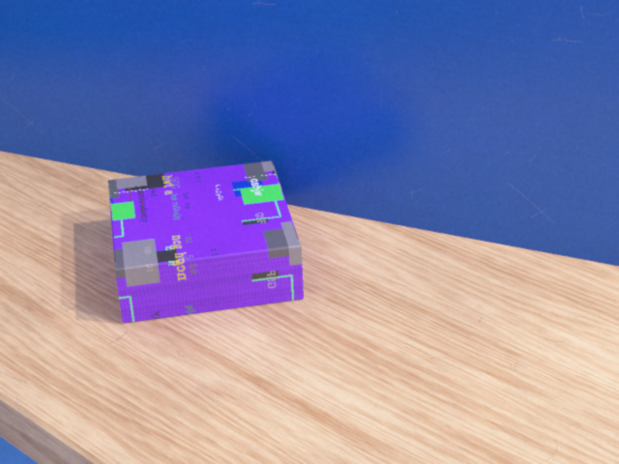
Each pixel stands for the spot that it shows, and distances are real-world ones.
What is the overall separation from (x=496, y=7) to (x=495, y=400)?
0.184 m

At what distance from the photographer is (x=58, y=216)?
0.645 metres

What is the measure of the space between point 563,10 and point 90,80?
0.906 ft

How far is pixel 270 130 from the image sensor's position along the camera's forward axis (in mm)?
627

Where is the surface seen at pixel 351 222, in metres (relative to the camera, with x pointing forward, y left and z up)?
(0.629, -0.023, 0.005)

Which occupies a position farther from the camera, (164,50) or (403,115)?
(164,50)

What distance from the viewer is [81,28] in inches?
25.29

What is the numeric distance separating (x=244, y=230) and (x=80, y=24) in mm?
169

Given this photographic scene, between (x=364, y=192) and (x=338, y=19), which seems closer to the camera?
(x=338, y=19)

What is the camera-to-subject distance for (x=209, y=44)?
614mm

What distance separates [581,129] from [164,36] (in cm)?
22.8

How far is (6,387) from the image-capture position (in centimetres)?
51.7

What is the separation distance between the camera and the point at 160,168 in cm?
67.1

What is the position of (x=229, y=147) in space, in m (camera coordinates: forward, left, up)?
(0.643, 0.045, 0.047)

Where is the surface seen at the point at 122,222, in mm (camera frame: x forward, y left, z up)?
(574, 94, 5)

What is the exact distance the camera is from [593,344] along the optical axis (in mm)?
530

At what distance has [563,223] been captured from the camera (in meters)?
0.584

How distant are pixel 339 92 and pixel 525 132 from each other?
0.099 m

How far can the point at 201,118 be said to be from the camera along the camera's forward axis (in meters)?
0.641

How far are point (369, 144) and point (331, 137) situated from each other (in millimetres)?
22
